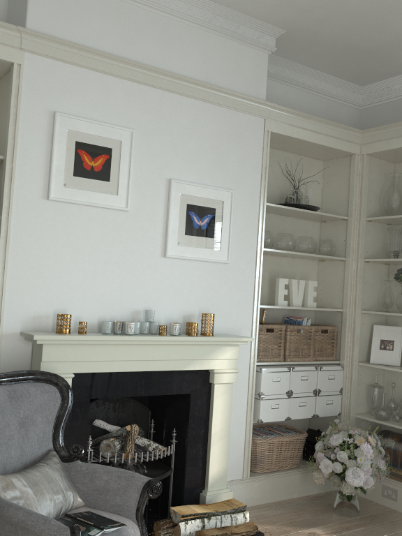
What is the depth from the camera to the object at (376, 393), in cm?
487.7
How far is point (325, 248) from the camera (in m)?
4.892
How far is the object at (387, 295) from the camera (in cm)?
490.2
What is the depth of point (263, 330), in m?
4.640
